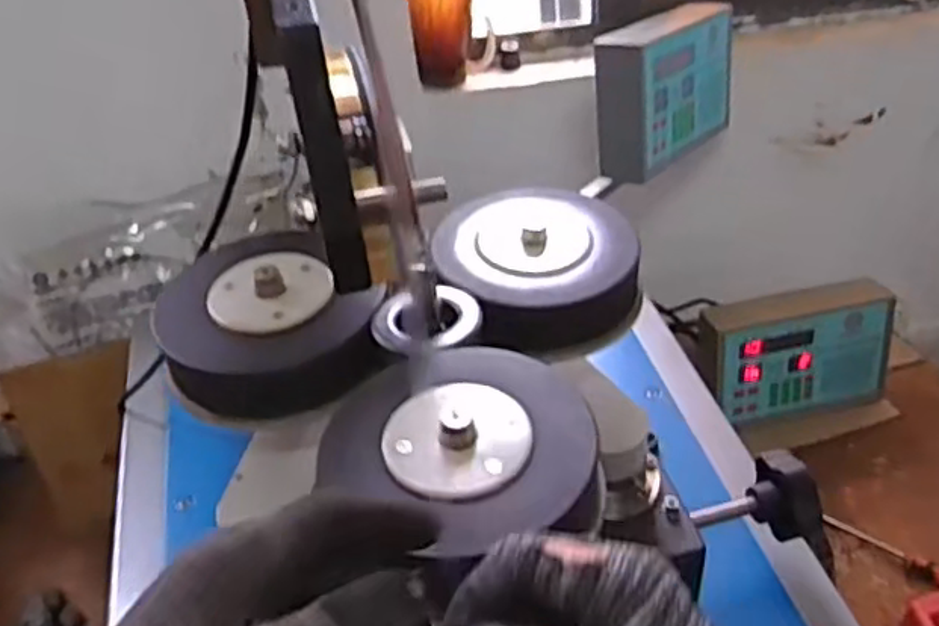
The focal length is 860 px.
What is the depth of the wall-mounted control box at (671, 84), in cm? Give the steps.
Edges: (648, 17), (648, 181)
Actual size ≈ 18.9 cm
Size in the image = 181 - 17 = 164 px
Depth = focal length × actual size / size in the image = 860 × 18.9 / 164 = 99.1 cm
